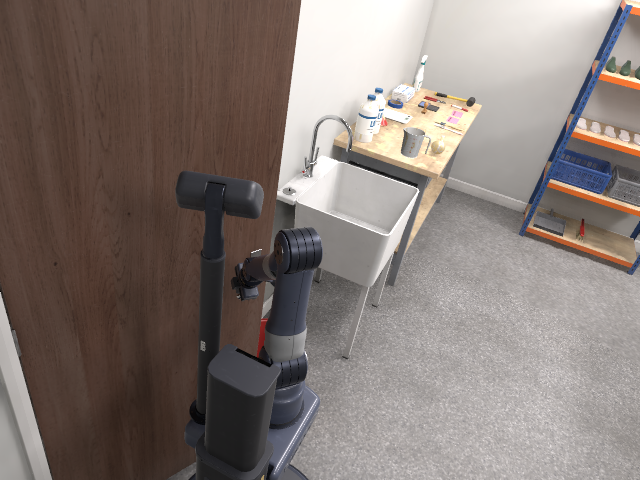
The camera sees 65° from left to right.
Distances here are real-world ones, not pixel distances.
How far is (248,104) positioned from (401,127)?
212.8 centimetres

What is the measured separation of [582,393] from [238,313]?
2.16 m

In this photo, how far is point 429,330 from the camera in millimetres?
3066

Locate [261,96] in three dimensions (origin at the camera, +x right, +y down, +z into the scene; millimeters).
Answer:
(-157, -385, 1339)

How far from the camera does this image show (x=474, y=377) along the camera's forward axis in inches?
110.65

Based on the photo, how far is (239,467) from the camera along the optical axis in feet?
3.74

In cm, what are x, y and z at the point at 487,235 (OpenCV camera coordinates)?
(137.7, -3.7, 410.5)

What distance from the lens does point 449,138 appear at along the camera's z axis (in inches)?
128.52

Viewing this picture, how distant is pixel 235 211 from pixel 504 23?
3684 mm

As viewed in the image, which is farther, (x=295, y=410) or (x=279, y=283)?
(x=295, y=410)

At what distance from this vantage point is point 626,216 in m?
4.19

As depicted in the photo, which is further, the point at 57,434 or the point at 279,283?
the point at 57,434

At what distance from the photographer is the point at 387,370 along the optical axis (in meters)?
2.75

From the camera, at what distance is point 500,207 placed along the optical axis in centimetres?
454.7

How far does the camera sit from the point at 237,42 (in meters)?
1.21

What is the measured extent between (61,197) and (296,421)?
833 millimetres

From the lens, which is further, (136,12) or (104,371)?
(104,371)

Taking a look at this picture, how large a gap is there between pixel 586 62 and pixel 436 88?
1152 millimetres

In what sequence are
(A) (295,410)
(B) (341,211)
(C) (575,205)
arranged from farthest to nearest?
(C) (575,205), (B) (341,211), (A) (295,410)

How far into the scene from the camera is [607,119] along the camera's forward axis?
3914 mm

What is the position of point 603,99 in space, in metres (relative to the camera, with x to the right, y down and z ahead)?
(2.192, -1.086, 3.861)

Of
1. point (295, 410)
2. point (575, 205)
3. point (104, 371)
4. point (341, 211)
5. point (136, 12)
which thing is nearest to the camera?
point (136, 12)

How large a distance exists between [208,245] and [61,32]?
49.0 centimetres
